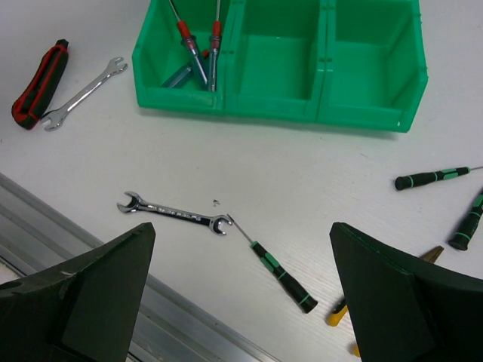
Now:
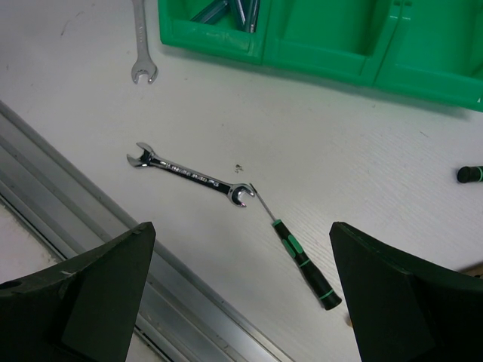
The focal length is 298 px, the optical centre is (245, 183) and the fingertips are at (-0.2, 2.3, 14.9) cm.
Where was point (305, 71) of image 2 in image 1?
[260, 117]
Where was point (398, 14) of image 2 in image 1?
[324, 68]
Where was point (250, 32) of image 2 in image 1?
[212, 91]
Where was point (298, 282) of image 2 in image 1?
[278, 292]
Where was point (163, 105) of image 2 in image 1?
[144, 158]
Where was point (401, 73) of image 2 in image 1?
[335, 110]
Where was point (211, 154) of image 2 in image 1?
[191, 194]
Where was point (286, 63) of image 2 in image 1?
[244, 112]
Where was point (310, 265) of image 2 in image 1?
[287, 276]
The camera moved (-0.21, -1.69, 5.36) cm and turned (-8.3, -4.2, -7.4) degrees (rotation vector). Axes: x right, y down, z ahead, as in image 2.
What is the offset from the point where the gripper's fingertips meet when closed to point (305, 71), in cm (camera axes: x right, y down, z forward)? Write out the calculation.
Match in image 1: (260, 117)
Lens distortion: small
Without the rotation = (260, 117) rotated by (8.3, 4.2, 7.4) degrees = (295, 73)
Disparity in x = 295 - 305 = -10 px
Pixels from centre = 295 - 245 = 50 px
Depth = (focal length · move right - pixels from centre · move ahead) / disparity = (298 · (-0.21) - 50 · 5.36) / (-10) = (-62.58 - 268) / (-10) = -330.58 / (-10) = 33.1 cm
Right of the camera = (x - centre x) · depth / focal length = (305 - 245) · 33.1 / 298 = 6.7 cm
Down from the camera = (y - centre y) · depth / focal length = (71 - 183) · 33.1 / 298 = -12.4 cm
From the fingertips = (right, down, depth) - fingertips = (6.7, -12.4, 33.1) - (-0.2, 2.3, 14.9) = (6.9, -14.7, 18.2) cm
Between the fingers? no
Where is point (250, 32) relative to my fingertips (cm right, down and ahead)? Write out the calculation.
Match in image 1: (212, 91)
Lens distortion: small
Without the rotation = (212, 91) rotated by (8.3, 4.2, 7.4) degrees = (248, 39)
Disparity in y = 39 - 32 = 7 px, too small to triangulate
Depth by eye ≈ 32.1 cm
Right of the camera = (x - centre x) · depth / focal length = (250 - 245) · 32.1 / 298 = 0.5 cm
Down from the camera = (y - centre y) · depth / focal length = (32 - 183) · 32.1 / 298 = -16.3 cm
From the fingertips = (right, down, depth) - fingertips = (0.5, -16.3, 32.1) - (-0.2, 2.3, 14.9) = (0.7, -18.6, 17.2) cm
Between the fingers? no
